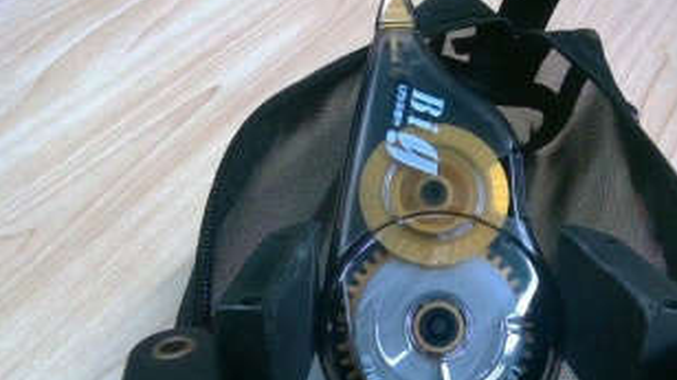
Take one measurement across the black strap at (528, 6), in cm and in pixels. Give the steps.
Physical size ≈ 1.7 cm
Opposite edges: (502, 6), (555, 6)
Apparent size = 555 - 502 = 53 px
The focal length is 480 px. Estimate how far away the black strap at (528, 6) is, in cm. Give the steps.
Distance = focal length · physical size / apparent size = 480 · 1.7 / 53 = 15.4 cm
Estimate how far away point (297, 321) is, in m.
0.084
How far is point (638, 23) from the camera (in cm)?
25.6
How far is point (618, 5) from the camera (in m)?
0.263
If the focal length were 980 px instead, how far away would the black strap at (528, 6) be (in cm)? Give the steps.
Distance = focal length · physical size / apparent size = 980 · 1.7 / 53 = 31.4 cm
